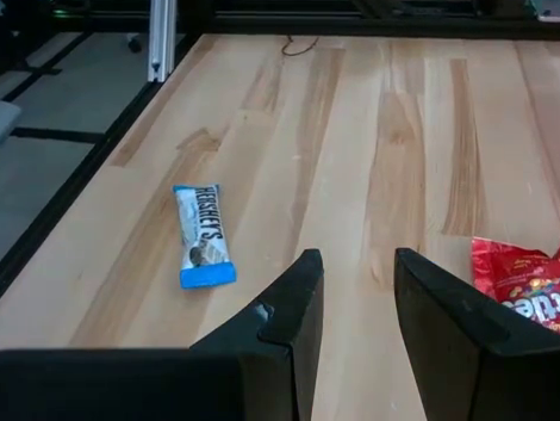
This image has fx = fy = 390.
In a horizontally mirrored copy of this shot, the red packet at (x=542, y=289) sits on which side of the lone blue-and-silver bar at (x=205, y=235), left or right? left
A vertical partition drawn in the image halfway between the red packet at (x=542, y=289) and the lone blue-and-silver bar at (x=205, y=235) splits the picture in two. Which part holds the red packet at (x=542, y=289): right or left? right
